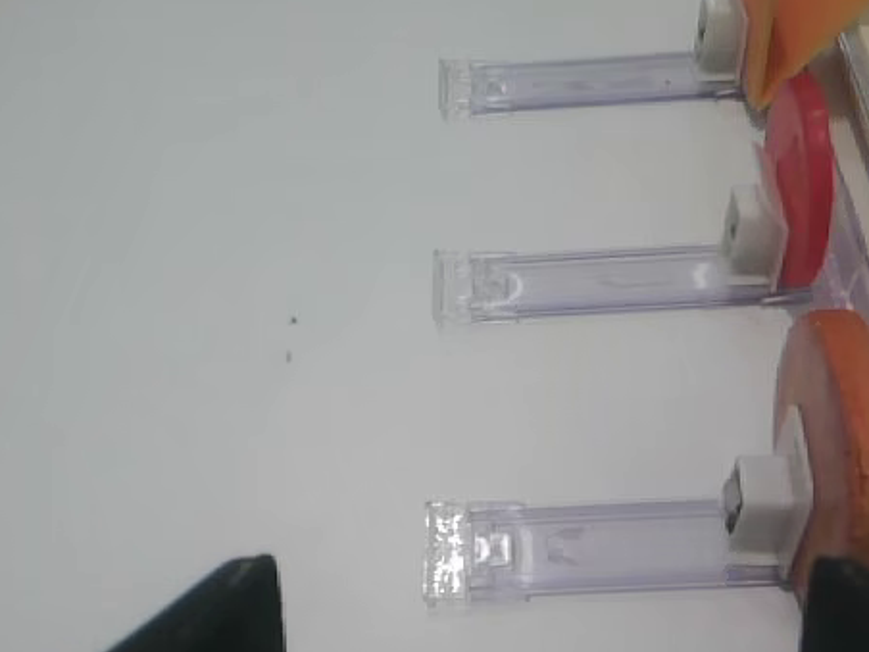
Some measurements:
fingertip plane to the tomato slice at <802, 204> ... 25.2 cm
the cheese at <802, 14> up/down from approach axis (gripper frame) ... 6.5 cm up
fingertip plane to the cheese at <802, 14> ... 36.8 cm
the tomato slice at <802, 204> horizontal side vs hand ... right
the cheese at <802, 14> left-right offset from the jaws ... 12.7 cm right
